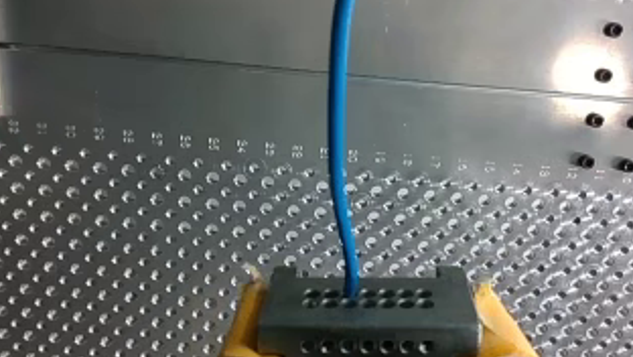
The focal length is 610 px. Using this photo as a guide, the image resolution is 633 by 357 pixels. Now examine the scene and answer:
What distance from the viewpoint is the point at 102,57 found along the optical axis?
1.428 feet

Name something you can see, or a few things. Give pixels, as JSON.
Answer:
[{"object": "grey connector block", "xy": [368, 319]}]

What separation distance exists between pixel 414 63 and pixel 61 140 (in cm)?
25.5

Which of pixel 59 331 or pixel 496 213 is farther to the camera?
pixel 59 331

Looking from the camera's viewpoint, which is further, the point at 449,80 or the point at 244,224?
the point at 244,224

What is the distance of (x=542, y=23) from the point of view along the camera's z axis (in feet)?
1.350

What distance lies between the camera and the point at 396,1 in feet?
1.358

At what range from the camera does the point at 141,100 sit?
0.441 m

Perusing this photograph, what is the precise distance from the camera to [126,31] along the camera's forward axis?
430 millimetres

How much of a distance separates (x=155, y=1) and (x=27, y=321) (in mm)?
266

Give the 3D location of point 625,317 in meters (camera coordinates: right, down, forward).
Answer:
(0.243, 0.109, 0.460)

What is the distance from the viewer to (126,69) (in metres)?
0.436

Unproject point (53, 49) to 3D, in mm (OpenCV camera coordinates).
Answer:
(-178, -87, 439)

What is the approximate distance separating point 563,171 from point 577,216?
37 mm

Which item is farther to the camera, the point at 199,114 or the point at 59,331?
the point at 59,331

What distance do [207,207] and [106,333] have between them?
13.5 cm

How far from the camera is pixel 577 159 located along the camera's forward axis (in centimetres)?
43.2

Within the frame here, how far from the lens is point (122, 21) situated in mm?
428
